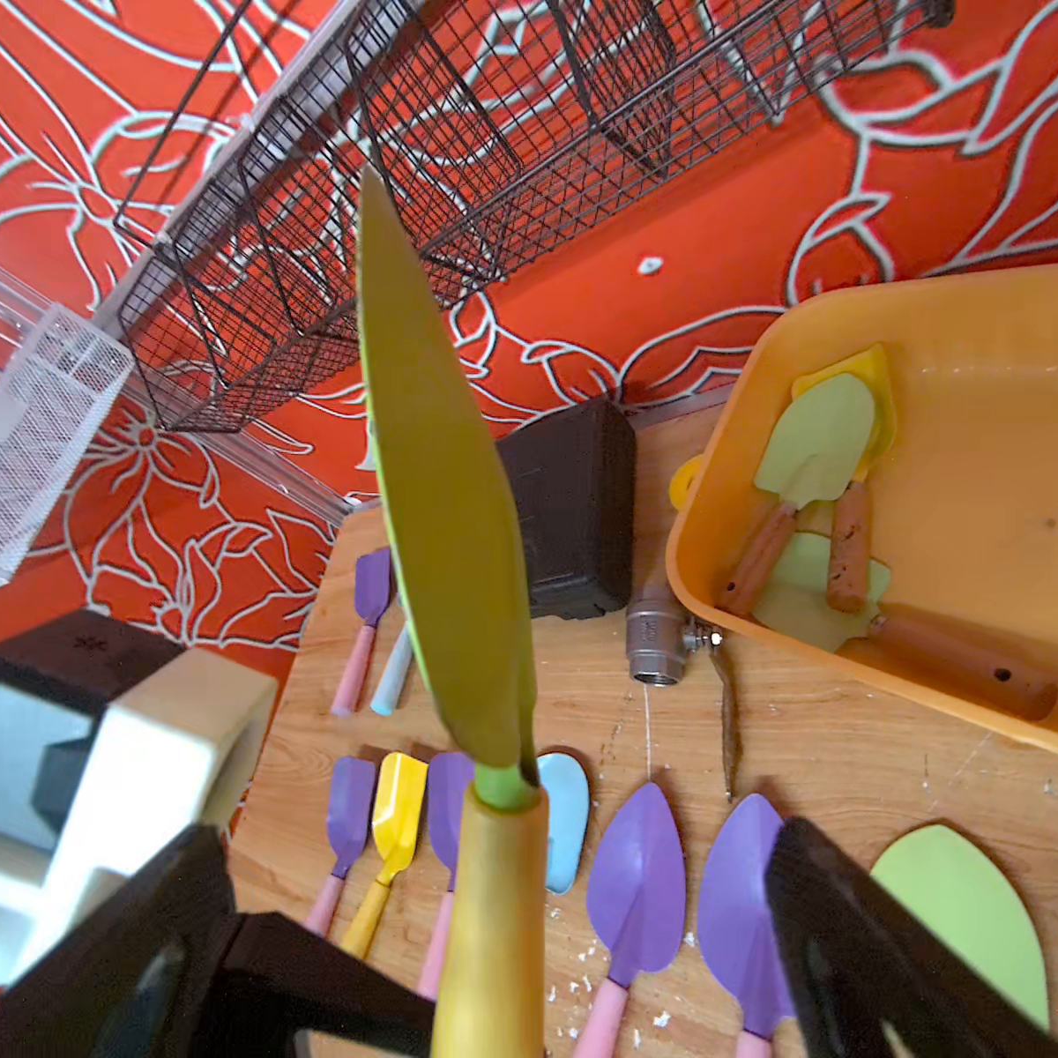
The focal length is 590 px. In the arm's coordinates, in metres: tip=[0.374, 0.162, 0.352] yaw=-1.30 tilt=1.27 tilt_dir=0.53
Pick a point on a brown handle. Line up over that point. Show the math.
Brown handle: at (907, 633)
Where the gripper would land: (944, 998)
Error right in the picture ≈ 0.054 m (measured parallel to the ground, though from here the point appears left of the landing spot)
Error up in the picture ≈ 0.155 m
Picture right, in the arm's axes = (cos(yaw), sin(yaw)) = (cos(-1.30), sin(-1.30)) = (0.267, -0.964)
Picture up, in the arm's axes = (-sin(yaw), cos(yaw)) = (0.964, 0.267)
Move = error right × picture right + error up × picture up = 0.054 × (0.267, -0.964) + 0.155 × (0.964, 0.267) = (0.164, -0.011) m
Goal = tip + move = (0.374, 0.162) + (0.164, -0.011) = (0.538, 0.151) m
Distance to move = √(0.164² + (-0.011)²) = 0.164 m
Lined up already (within 0.02 m)? 0.164 ≥ 0.02, so no
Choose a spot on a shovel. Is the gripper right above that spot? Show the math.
Shovel: at (637, 883)
Where the gripper would land: (944, 998)
Error right in the picture ≈ -0.151 m
Error up in the picture ≈ 0.062 m
Picture right, in the arm's axes = (cos(yaw), sin(yaw)) = (cos(-1.30), sin(-1.30)) = (0.267, -0.964)
Picture up, in the arm's axes = (-sin(yaw), cos(yaw)) = (0.964, 0.267)
Move = error right × picture right + error up × picture up = -0.151 × (0.267, -0.964) + 0.062 × (0.964, 0.267) = (0.019, 0.162) m
Goal = tip + move = (0.374, 0.162) + (0.019, 0.162) = (0.393, 0.324) m
Distance to move = √(0.019² + 0.162²) = 0.163 m
Lined up (within 0.02 m)? 0.163 ≥ 0.02, so no
